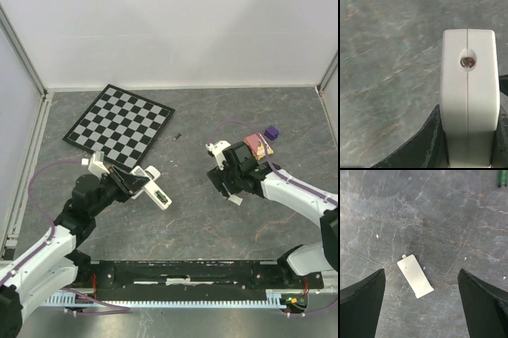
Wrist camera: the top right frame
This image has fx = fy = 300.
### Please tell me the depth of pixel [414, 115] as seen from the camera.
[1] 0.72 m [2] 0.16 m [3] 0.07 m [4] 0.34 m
[4] 0.34 m

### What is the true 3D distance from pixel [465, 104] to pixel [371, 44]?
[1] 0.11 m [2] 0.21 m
[2] 0.21 m

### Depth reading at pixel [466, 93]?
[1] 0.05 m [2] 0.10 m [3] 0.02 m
[2] 0.10 m

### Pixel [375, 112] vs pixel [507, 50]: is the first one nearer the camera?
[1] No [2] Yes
[2] Yes

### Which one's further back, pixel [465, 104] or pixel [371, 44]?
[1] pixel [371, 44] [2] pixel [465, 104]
[1] pixel [371, 44]

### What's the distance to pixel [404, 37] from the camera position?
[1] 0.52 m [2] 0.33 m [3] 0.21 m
[2] 0.33 m

